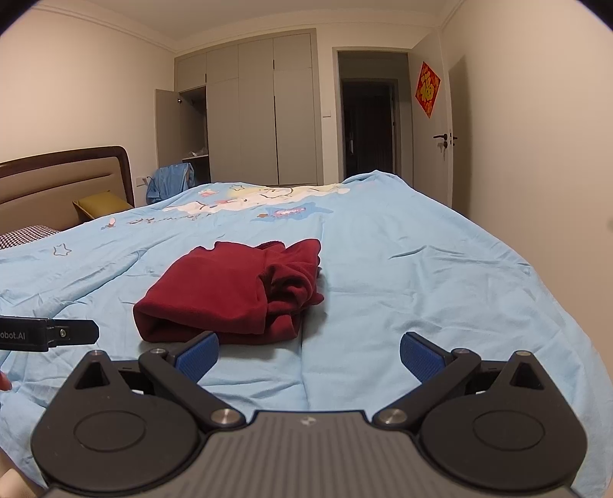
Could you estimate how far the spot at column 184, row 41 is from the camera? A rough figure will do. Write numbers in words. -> Eight feet.
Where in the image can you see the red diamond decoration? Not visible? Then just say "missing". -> column 428, row 89
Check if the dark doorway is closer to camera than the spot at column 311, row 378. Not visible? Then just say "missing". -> No.
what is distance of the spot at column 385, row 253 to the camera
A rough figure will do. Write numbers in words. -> Two feet.
